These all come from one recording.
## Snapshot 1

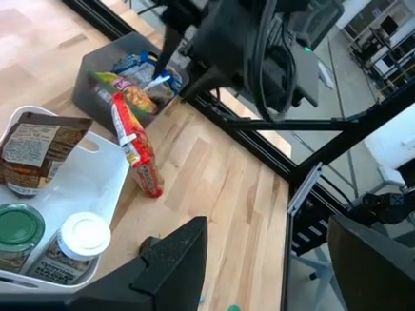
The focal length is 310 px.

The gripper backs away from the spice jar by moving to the right.
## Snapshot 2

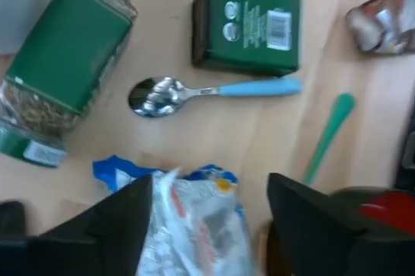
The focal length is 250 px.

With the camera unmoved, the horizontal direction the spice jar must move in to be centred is right.
